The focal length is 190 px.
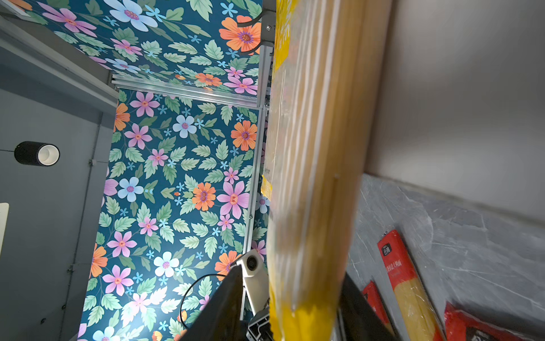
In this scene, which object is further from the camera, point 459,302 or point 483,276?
point 459,302

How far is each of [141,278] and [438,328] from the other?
2.957 ft

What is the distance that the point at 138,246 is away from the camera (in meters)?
0.723

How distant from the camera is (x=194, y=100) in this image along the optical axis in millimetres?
804

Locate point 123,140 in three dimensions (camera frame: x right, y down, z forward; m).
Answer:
(-0.618, -0.093, 0.748)

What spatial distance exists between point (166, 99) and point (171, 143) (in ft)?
0.573

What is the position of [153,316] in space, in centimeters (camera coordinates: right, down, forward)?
(-47.3, 52.3, 70.9)

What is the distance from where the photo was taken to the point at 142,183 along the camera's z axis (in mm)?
746

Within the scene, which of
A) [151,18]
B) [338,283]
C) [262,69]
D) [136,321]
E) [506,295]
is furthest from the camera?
[136,321]

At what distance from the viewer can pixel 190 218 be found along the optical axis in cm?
76.4

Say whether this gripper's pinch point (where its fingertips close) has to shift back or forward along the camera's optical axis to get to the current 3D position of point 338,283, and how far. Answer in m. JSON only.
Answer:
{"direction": "back", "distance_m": 0.021}

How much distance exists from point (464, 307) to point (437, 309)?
0.189 feet

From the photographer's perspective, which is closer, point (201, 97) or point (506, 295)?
point (506, 295)

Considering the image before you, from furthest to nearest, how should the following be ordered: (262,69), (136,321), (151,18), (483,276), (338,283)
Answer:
(136,321) → (262,69) → (151,18) → (483,276) → (338,283)

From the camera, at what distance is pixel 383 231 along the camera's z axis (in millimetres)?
561

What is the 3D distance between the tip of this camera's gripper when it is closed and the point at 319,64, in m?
0.089

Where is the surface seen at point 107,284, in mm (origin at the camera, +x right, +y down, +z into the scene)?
(-631, 402, 693)

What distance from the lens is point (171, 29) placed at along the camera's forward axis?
0.453 metres

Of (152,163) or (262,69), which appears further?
(152,163)

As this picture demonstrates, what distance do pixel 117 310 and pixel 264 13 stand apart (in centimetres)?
99.5

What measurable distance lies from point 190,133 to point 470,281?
35.34 inches

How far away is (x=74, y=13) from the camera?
426 mm

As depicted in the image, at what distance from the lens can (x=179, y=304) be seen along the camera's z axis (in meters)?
0.728

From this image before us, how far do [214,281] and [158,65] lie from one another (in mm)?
755

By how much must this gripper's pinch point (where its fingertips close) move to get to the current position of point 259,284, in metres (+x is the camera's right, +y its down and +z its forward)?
(-0.035, 0.129, 0.216)

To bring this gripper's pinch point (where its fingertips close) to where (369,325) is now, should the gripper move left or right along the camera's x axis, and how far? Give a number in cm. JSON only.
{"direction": "right", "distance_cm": 2.8}

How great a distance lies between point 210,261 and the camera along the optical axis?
0.761m
